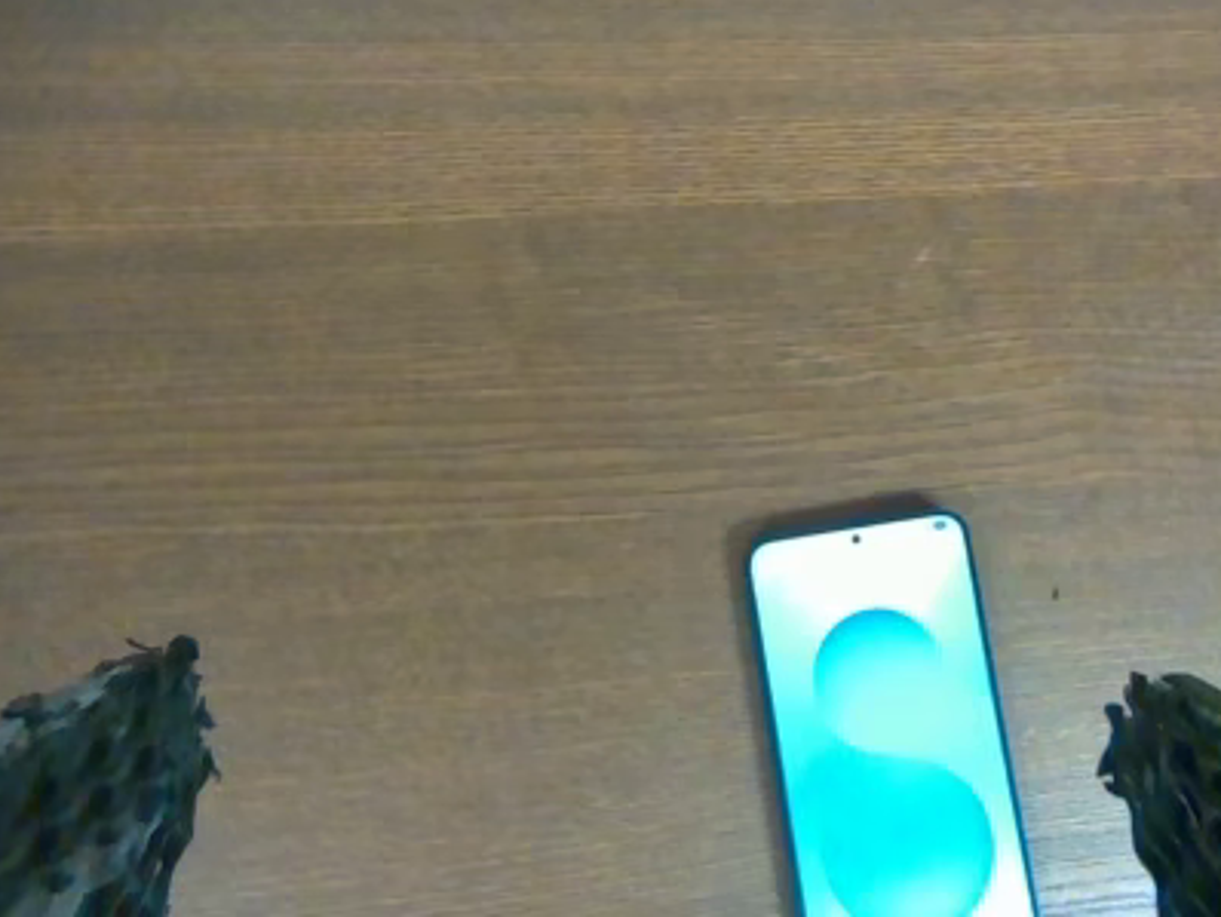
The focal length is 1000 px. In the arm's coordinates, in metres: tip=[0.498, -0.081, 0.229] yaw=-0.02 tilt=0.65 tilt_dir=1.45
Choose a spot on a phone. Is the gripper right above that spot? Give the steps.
Phone: pixel (906, 838)
Spot straight below the gripper: (620, 606)
Offset right in the image ≈ 0.091 m
Offset up in the image ≈ -0.072 m
Image right, in the arm's axes = (cos(yaw), sin(yaw)) = (cos(-0.02), sin(-0.02)) = (1.000, -0.020)
Image up, in the arm's axes = (-sin(yaw), cos(yaw)) = (0.020, 1.000)
Move = offset right × image right + offset up × image up = 0.091 × (1.000, -0.020) + (-0.072) × (0.020, 1.000) = (0.090, -0.074) m
New position = tip + move = (0.498, -0.081) + (0.090, -0.074) = (0.588, -0.155) m
Distance to move = √(0.090² + (-0.074)²) = 0.117 m
Lined up (within 0.02 m)? 0.117 ≥ 0.02, so no
